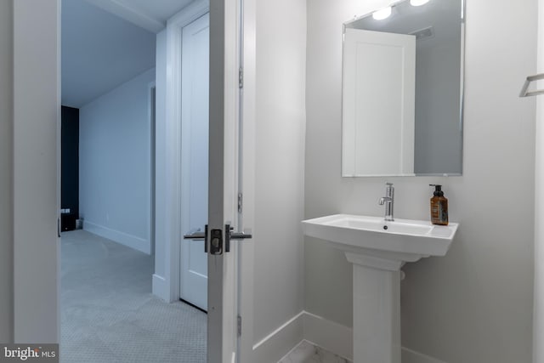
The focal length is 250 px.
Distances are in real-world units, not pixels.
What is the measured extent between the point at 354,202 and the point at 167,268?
65.6 inches

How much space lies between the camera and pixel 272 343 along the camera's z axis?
4.65ft

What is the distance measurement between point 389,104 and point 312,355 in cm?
161

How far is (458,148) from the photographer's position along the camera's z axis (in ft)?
4.04

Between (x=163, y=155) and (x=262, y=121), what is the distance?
1.23 meters

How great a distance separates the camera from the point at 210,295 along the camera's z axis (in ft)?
2.18

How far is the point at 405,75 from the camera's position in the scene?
1409 millimetres

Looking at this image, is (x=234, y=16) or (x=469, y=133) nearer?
(x=234, y=16)

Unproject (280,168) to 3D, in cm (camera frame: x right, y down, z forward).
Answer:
(6, -8, 153)

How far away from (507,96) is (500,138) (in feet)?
0.61

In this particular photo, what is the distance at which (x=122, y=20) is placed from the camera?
2.35 m

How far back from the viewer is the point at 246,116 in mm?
1230

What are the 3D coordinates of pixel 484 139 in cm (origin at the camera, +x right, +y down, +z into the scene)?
(100, -20, 116)

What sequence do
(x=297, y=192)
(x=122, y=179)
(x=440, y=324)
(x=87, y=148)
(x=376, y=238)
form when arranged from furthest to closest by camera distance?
(x=87, y=148) → (x=122, y=179) → (x=297, y=192) → (x=440, y=324) → (x=376, y=238)

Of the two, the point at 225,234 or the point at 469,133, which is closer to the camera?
the point at 225,234

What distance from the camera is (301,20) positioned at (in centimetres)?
169

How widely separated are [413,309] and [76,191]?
247 inches

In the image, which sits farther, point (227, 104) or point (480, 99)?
point (480, 99)

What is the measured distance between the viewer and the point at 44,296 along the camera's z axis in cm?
71

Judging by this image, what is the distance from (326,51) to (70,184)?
579cm

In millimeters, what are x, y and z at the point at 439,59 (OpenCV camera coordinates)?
(882, -643, 1296)

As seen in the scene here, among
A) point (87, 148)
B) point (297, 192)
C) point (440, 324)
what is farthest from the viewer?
point (87, 148)

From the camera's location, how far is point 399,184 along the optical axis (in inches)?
54.6
